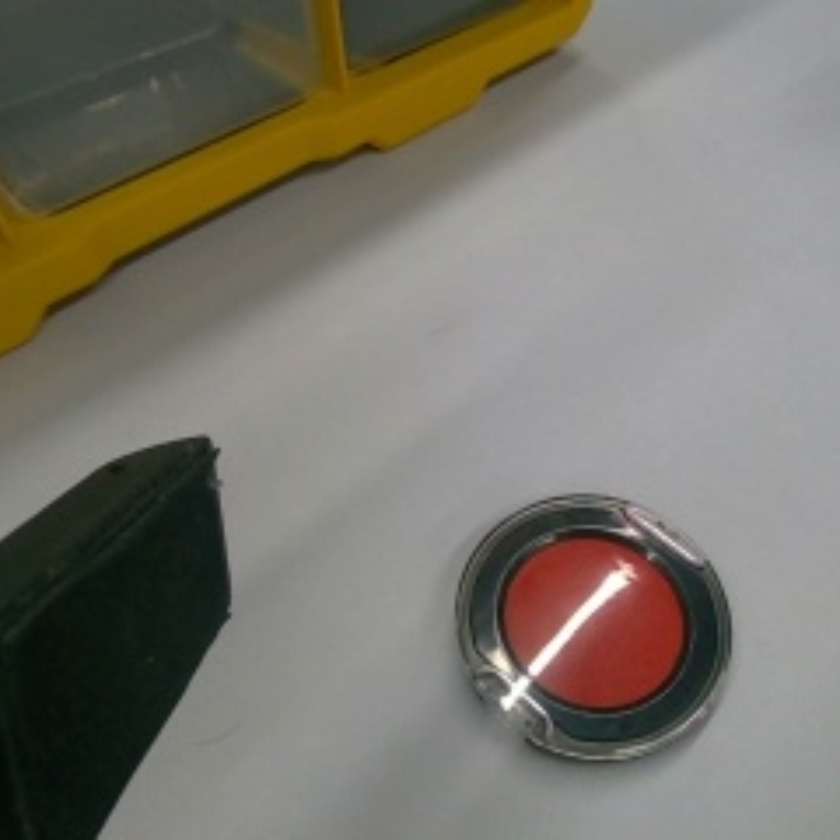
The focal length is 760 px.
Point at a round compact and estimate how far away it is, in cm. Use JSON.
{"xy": [593, 617], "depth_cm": 17.0}
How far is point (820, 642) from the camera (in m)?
0.176
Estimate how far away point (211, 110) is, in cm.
24.3
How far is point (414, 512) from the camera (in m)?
0.194
